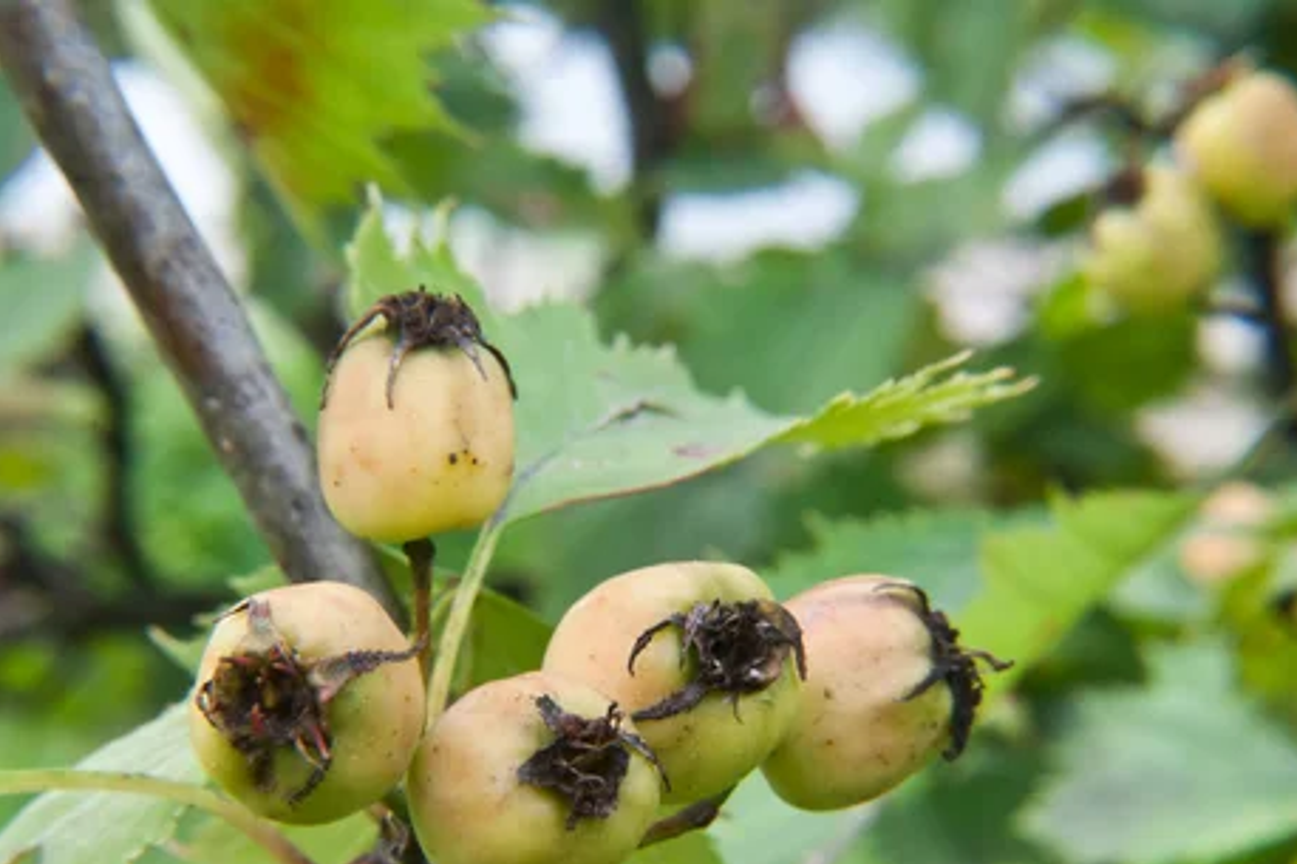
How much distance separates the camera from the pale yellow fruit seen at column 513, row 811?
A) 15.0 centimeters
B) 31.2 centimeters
A

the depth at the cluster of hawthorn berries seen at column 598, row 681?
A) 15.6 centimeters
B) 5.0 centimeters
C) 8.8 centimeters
A

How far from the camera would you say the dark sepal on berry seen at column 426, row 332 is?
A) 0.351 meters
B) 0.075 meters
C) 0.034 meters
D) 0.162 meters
D

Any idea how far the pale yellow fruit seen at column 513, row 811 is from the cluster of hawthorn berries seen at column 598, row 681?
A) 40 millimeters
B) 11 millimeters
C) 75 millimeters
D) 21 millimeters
B

